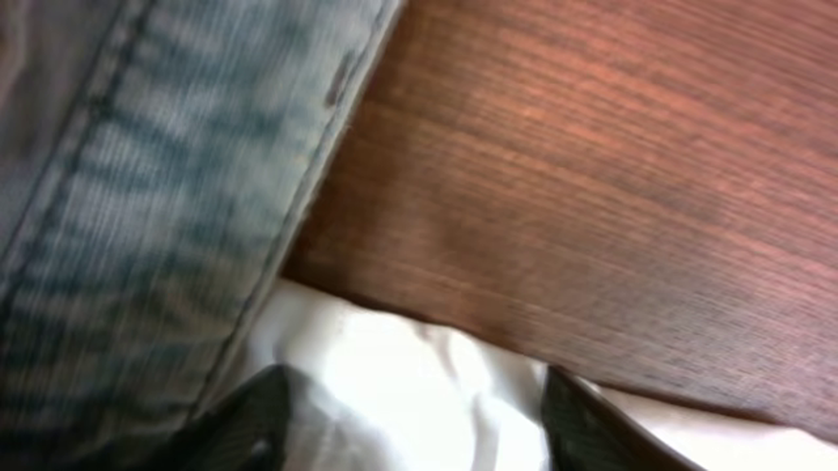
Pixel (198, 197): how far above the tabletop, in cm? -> 2.5 cm
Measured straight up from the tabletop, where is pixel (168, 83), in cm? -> 2.8 cm
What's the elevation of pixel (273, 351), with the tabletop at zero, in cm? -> 0.0 cm
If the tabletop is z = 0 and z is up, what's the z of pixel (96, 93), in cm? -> 3.1 cm
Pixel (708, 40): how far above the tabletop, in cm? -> 0.0 cm
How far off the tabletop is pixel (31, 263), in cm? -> 3.1 cm
